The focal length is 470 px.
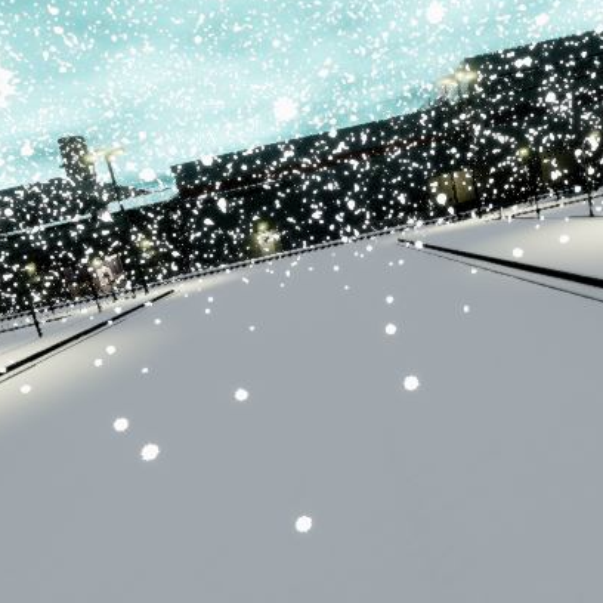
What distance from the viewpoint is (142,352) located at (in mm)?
13939

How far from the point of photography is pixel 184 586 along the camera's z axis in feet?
12.3

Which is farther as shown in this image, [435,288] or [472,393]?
[435,288]

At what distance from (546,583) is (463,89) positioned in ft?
180

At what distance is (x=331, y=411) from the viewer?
6.30m

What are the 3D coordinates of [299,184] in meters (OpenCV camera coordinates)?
(-0.02, -12.33, 49.50)

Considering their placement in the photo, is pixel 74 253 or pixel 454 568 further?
pixel 74 253

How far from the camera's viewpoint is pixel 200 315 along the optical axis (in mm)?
18688

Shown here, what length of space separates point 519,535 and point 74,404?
9.15 meters

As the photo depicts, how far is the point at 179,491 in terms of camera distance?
17.3 feet

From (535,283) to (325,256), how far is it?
23.7m

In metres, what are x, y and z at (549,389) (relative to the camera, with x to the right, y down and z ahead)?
(2.90, 1.02, 5.27)

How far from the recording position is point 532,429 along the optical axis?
4.53 m

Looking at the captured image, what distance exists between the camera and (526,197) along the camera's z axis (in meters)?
44.2

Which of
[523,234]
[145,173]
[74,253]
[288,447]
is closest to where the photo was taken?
[288,447]

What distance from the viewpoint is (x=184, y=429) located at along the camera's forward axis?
7.06 metres

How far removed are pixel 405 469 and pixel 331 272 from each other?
18493 mm

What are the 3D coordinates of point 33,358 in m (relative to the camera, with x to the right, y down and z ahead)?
(-8.88, 1.88, 16.86)

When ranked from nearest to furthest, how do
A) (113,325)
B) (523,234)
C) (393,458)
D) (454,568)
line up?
(454,568) < (393,458) < (523,234) < (113,325)

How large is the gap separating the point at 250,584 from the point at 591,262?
9964mm

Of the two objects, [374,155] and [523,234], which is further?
[374,155]

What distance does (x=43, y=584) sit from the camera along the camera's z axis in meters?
4.29

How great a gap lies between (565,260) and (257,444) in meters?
9.00
